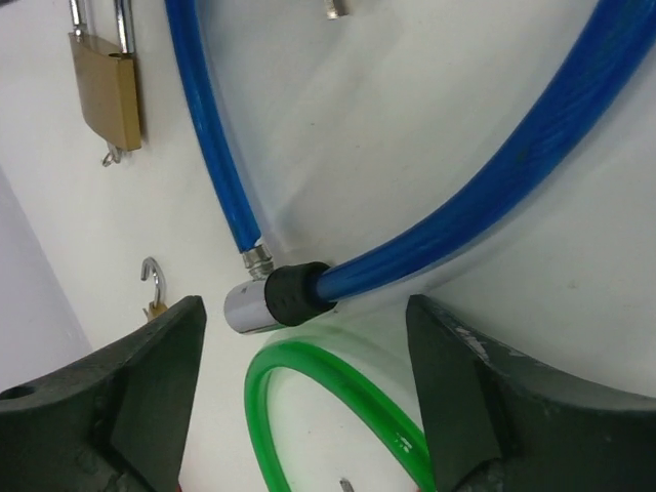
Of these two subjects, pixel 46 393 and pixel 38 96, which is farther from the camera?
pixel 38 96

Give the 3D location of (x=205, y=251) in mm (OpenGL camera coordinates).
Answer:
(-70, -3, -251)

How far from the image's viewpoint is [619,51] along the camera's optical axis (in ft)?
0.277

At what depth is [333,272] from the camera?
0.520 ft

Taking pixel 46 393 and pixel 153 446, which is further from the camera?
pixel 153 446

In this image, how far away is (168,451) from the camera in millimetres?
109

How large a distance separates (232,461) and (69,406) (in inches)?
12.64

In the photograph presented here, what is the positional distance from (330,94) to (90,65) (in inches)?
6.93

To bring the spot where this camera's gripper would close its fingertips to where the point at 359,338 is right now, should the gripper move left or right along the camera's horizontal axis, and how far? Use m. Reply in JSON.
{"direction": "right", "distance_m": 0.020}

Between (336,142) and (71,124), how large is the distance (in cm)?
28.9

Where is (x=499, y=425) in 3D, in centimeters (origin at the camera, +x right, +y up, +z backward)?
(3.0, -3.2, -7.9)

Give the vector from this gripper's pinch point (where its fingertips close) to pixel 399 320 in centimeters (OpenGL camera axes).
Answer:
(3.3, -0.8, -1.1)

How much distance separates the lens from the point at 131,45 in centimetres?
22.7

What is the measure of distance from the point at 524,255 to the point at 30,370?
0.684 meters

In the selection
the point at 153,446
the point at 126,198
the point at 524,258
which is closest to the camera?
the point at 153,446

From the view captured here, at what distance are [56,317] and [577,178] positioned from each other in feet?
2.330

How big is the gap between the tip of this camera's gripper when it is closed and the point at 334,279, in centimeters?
1.4

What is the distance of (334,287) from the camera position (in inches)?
6.19

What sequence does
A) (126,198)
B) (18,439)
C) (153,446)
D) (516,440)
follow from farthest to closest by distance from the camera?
1. (126,198)
2. (153,446)
3. (516,440)
4. (18,439)

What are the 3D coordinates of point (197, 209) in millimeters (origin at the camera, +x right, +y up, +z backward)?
(-72, 20, -242)

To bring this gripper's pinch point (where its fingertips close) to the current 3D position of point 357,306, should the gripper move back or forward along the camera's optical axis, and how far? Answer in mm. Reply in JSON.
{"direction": "forward", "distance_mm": 26}

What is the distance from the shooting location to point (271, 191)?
18.8 centimetres

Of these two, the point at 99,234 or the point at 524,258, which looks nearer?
the point at 524,258

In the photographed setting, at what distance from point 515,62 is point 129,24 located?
0.200 meters

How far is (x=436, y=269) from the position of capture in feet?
0.463

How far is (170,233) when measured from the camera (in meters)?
0.277

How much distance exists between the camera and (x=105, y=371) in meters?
0.083
